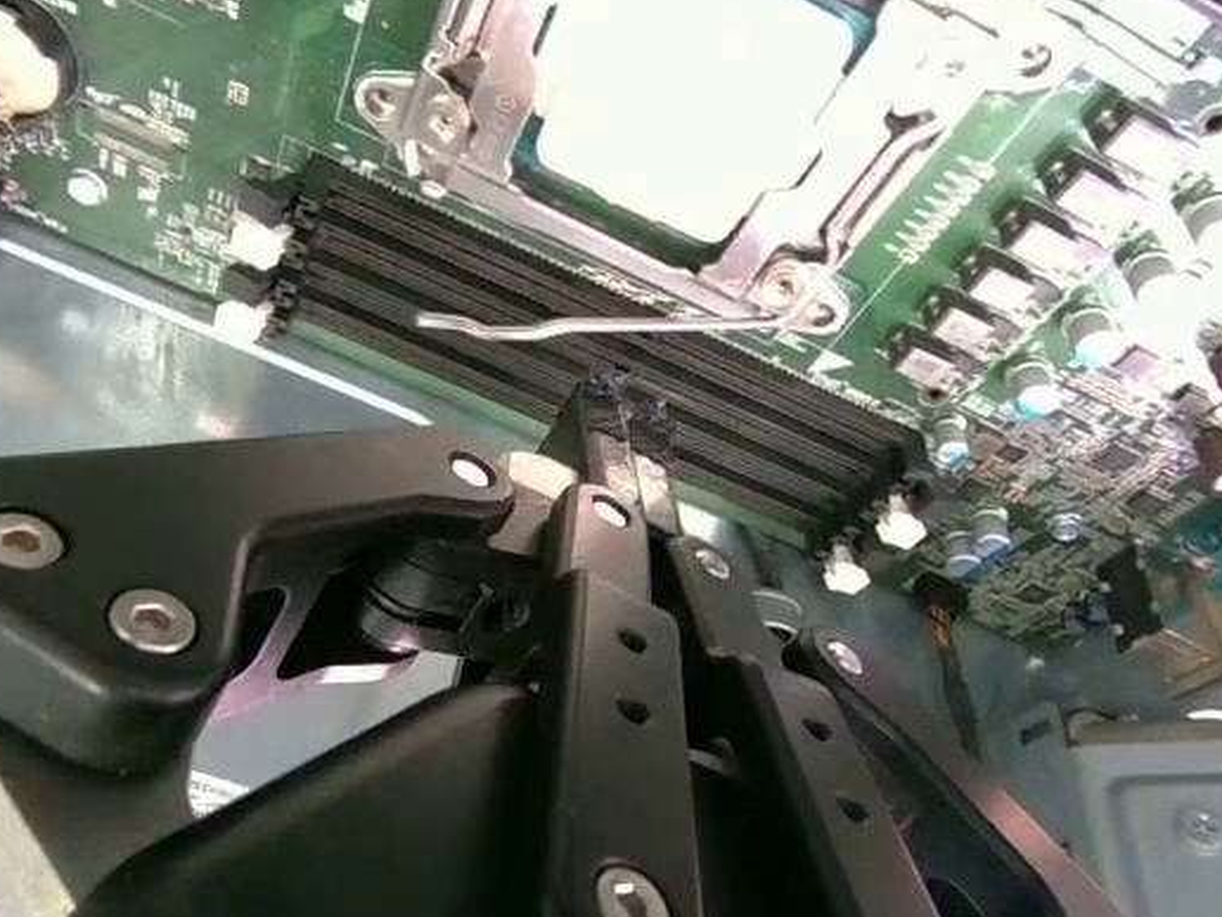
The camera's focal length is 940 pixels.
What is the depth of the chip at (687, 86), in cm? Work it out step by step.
Actual size: about 4.6 cm
Edges: (555, 28), (811, 142)
Apparent size = sqrt((811 - 555)^2 + (142 - 28)^2) = 280 px
Distance = focal length * actual size / apparent size = 940 * 4.6 / 280 = 15.4 cm
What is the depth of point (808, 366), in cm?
19.8
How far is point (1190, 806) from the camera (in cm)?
18.1
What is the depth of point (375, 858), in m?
0.065
